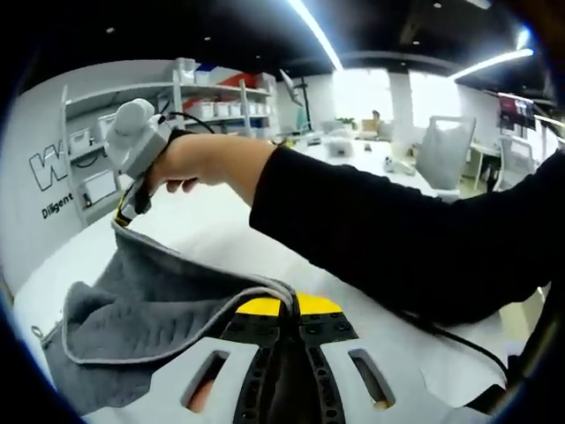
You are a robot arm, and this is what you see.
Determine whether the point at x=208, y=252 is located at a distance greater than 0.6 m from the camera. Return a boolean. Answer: False
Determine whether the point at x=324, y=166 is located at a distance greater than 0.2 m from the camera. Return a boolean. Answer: False
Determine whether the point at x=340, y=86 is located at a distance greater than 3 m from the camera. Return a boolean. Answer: True
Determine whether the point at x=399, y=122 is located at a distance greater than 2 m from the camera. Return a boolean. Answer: True
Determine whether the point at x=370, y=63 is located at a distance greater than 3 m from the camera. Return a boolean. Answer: True
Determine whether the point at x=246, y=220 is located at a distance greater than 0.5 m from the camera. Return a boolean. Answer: False
